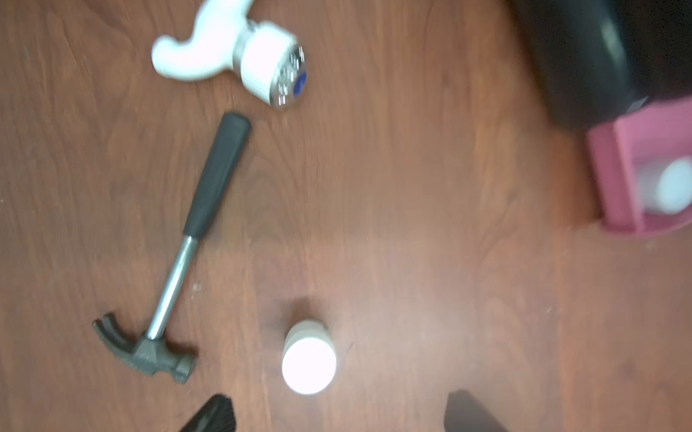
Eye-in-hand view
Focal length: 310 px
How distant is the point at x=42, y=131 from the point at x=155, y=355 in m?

0.150

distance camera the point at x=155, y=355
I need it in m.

0.188

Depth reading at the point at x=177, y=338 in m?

0.203

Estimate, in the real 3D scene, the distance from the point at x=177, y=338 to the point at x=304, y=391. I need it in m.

0.095

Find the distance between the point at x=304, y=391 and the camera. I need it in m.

0.178

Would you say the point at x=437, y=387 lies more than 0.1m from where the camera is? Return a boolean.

true

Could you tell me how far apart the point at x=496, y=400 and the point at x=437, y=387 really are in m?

0.051

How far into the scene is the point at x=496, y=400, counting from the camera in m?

0.237

